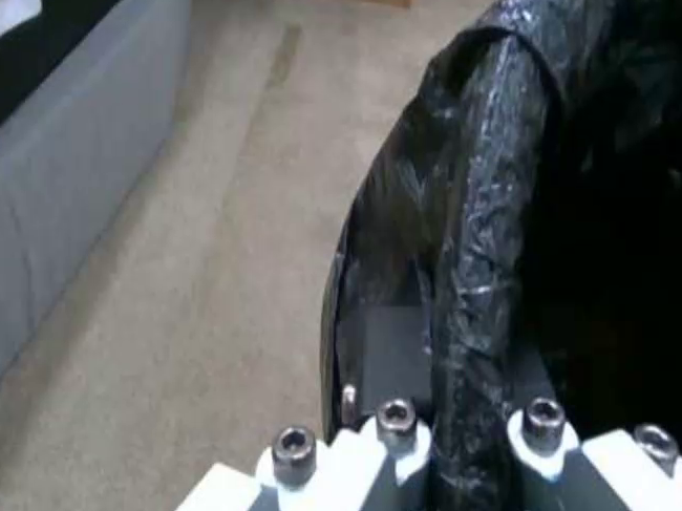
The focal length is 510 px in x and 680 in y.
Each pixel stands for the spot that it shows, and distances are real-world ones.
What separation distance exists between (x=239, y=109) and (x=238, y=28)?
12.33 inches

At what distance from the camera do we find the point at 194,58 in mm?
1143

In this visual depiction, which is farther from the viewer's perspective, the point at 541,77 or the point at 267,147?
the point at 267,147

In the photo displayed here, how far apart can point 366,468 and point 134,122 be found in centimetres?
80.1

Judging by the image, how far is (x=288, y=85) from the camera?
109.8cm

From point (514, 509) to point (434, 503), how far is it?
0.014m

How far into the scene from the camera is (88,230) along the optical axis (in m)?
0.709

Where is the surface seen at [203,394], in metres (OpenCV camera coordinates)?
(-0.154, 0.118, 0.591)

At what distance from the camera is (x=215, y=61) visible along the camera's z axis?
1143mm

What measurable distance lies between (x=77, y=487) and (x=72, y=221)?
26.0cm

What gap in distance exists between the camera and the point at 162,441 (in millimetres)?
552

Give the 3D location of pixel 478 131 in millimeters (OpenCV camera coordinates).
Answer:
(28, -18, 101)

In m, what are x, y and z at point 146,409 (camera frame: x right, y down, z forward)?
(-0.211, 0.127, 0.576)

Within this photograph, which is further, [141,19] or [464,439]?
[141,19]

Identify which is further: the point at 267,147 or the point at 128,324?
the point at 267,147

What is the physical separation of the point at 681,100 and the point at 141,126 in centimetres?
78.8

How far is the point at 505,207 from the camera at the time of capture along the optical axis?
0.315 ft

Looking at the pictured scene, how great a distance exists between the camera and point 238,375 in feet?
2.005

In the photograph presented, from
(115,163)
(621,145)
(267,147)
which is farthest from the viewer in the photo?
(267,147)

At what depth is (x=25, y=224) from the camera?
0.570 m

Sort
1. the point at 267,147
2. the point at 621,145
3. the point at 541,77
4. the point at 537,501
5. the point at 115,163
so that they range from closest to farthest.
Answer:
the point at 537,501
the point at 541,77
the point at 621,145
the point at 115,163
the point at 267,147

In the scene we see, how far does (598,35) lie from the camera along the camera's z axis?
11.9 cm

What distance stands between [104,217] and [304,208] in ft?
0.926
